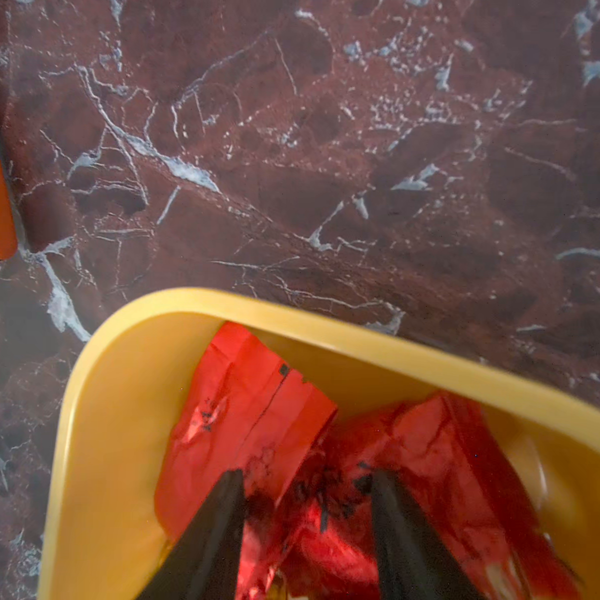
Does the ray from the fingers go within 1.7 centimetres of the red tea bag located at (x=432, y=468)? Yes or no?

no

